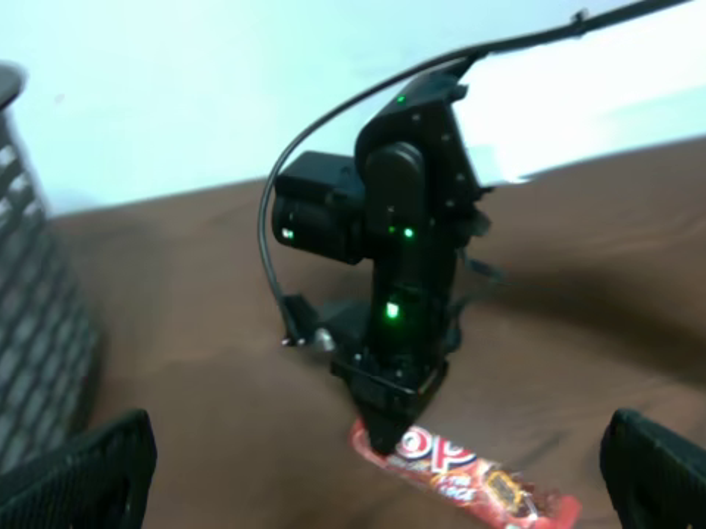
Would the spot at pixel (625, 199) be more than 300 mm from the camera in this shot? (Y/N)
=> Y
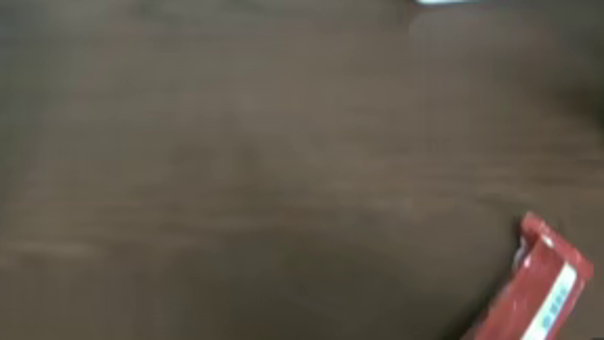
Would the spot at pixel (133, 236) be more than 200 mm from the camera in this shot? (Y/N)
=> Y
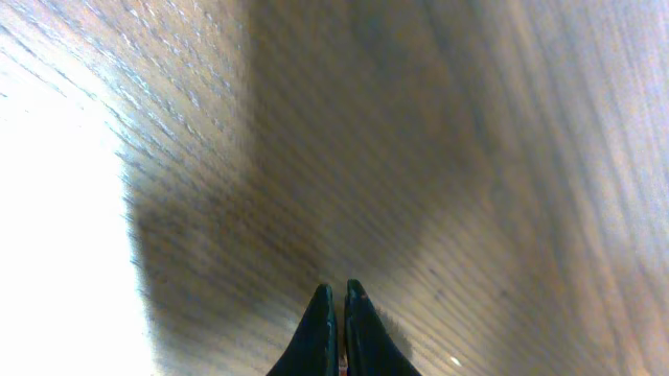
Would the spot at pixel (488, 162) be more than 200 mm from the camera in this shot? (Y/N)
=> N
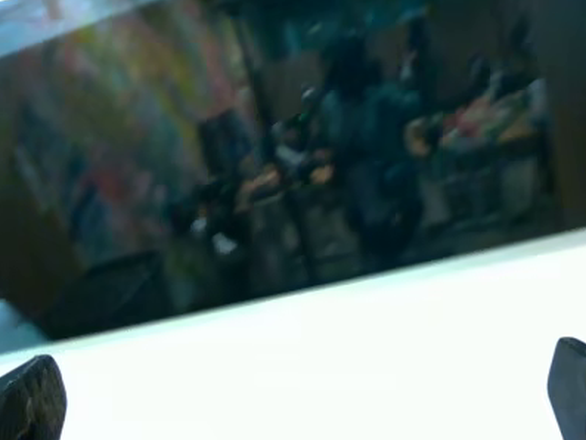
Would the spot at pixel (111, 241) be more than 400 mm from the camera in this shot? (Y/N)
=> Y
